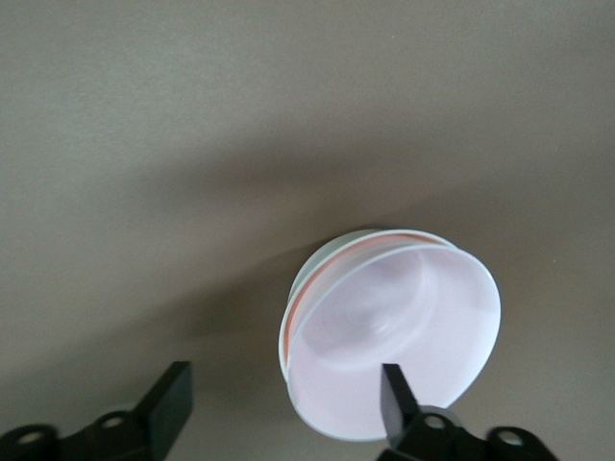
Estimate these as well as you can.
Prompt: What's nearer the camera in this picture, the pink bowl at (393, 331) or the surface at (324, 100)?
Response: The surface at (324, 100).

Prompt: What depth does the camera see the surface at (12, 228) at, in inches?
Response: Around 7.6 inches.

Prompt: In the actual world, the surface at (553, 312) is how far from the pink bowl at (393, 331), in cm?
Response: Around 14.5 centimetres.

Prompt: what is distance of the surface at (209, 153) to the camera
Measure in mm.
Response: Around 203 millimetres.

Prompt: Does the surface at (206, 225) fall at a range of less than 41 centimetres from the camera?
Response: Yes.

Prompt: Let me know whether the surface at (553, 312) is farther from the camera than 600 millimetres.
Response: No.

